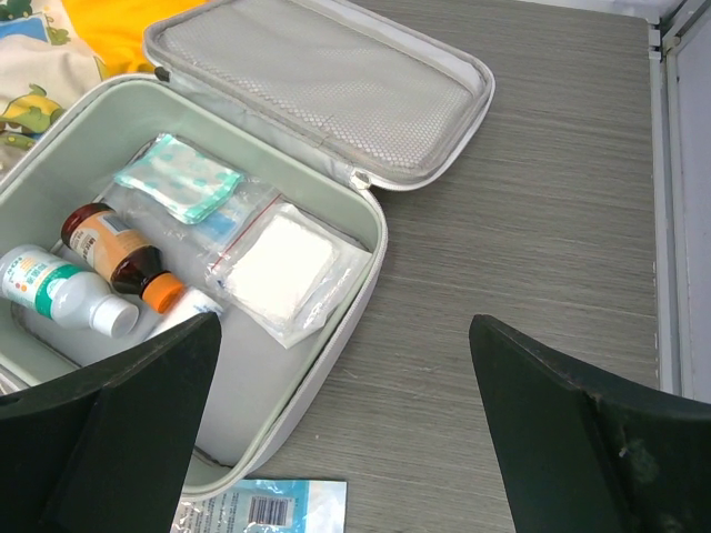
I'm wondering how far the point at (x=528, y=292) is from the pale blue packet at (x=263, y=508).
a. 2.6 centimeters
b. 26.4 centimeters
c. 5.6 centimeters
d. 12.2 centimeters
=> b
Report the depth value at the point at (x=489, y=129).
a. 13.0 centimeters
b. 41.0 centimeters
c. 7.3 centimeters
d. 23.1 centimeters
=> b
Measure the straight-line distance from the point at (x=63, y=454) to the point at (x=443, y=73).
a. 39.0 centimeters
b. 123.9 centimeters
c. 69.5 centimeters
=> a
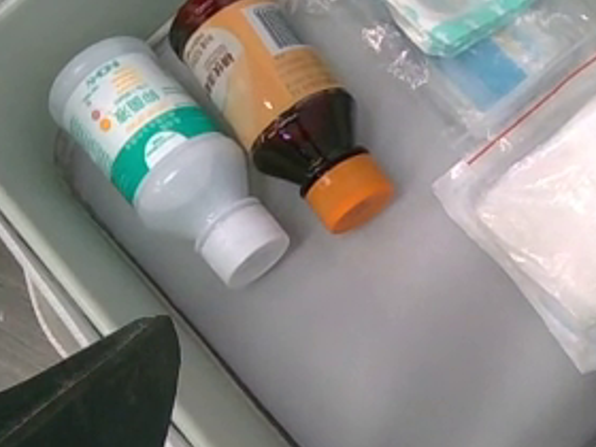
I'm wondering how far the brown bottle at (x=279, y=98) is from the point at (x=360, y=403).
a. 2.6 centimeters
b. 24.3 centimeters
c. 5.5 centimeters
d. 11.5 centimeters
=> d
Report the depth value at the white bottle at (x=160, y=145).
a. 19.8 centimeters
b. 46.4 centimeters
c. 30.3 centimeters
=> c
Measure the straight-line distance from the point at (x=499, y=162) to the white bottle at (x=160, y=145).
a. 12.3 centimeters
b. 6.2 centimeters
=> a
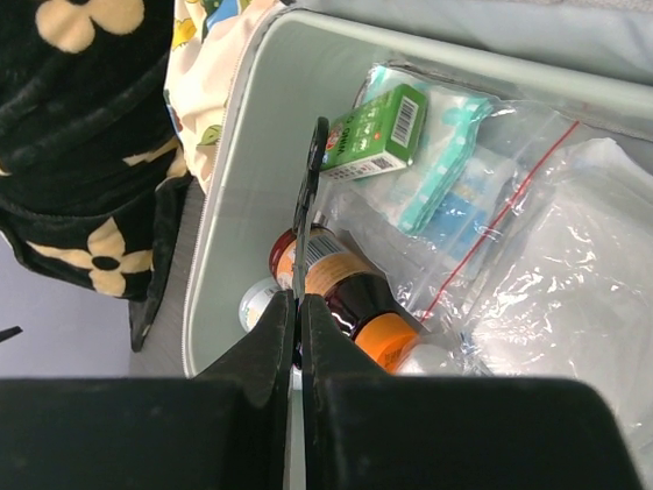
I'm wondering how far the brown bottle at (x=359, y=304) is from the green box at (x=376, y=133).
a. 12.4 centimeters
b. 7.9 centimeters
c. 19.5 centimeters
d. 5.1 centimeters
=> b
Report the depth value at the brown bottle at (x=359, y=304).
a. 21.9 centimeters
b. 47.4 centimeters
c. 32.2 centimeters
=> a
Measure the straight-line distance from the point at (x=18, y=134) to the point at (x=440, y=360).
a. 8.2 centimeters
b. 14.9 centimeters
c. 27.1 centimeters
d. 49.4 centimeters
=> d
